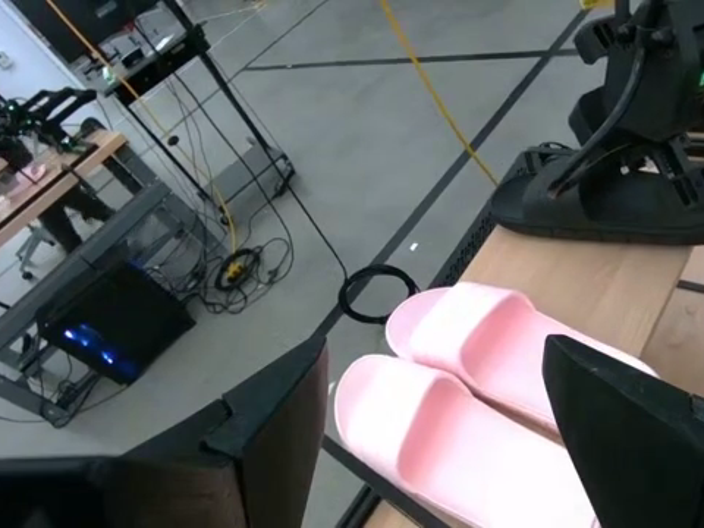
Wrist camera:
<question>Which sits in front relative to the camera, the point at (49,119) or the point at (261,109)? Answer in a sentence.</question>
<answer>I'd say the point at (49,119).</answer>
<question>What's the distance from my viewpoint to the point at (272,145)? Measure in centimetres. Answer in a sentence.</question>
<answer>It's roughly 322 centimetres from the lens.</answer>
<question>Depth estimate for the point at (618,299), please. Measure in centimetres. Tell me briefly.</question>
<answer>42 centimetres.</answer>
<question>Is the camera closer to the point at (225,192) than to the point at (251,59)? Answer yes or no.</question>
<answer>yes</answer>
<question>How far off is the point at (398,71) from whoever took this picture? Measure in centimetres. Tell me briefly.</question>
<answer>Approximately 331 centimetres.</answer>
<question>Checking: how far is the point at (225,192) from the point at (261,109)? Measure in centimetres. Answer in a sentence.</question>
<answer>That's roughly 129 centimetres.</answer>
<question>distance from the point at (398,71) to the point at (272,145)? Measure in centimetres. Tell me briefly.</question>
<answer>Looks like 103 centimetres.</answer>
